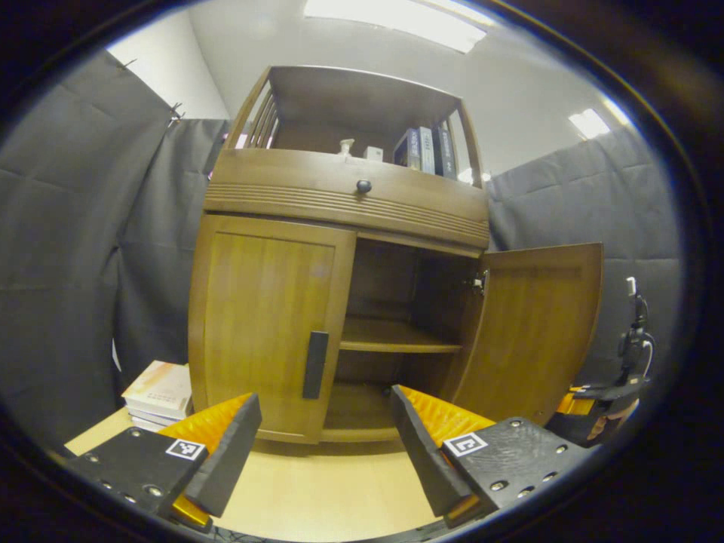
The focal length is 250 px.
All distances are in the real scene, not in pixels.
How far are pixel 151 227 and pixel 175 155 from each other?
42.5 centimetres

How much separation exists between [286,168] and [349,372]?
2.479ft

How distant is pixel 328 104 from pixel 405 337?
855mm

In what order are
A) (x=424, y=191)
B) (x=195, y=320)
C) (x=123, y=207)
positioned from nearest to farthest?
(x=195, y=320), (x=424, y=191), (x=123, y=207)

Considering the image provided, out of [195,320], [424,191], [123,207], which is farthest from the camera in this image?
[123,207]

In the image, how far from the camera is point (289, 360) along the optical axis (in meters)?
0.373

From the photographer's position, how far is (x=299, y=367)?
0.378 m

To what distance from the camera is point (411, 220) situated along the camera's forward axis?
432mm

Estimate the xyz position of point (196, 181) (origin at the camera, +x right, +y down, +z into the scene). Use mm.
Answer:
(-711, -465, 805)

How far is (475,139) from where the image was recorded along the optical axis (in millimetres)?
507

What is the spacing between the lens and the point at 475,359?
0.430 m

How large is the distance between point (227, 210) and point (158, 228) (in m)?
0.705

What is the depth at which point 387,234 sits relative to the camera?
1.393 feet

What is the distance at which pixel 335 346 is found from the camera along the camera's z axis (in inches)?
15.39

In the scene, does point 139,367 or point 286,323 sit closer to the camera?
point 286,323

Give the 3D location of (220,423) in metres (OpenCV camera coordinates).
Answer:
(-0.069, 0.092, 0.085)

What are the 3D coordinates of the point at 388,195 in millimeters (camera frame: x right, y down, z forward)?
(52, -159, 427)

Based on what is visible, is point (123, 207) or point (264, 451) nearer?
point (264, 451)

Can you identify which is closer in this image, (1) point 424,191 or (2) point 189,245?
(1) point 424,191

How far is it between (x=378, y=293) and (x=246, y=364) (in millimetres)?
532

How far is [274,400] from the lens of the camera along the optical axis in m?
0.365

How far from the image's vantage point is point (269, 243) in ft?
1.200

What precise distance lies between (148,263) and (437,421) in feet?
3.547
